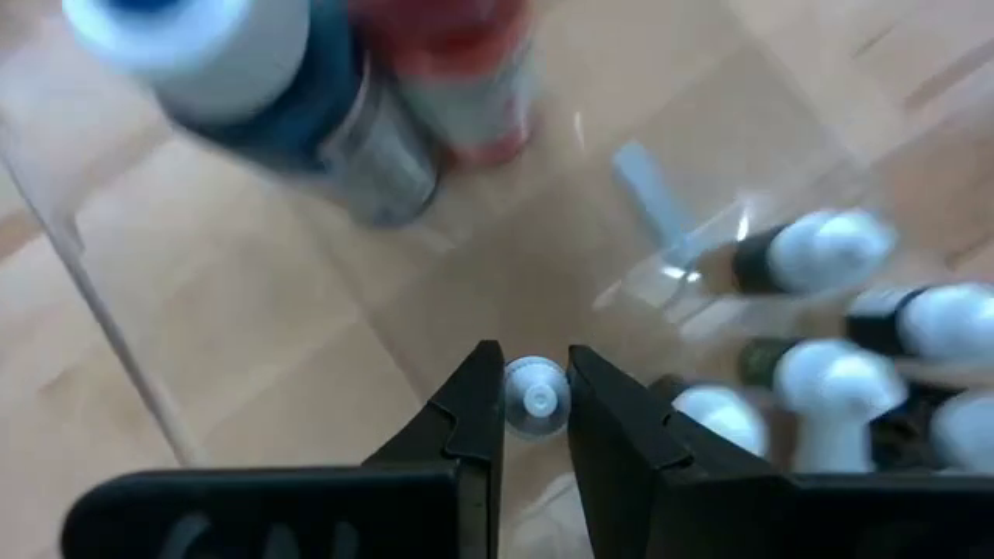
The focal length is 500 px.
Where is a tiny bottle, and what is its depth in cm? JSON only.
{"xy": [926, 323], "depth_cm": 11.1}
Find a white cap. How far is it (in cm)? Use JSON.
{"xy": [212, 52], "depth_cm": 6.2}
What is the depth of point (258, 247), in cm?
16.2
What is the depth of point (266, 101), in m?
0.075
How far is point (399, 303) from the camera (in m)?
0.158
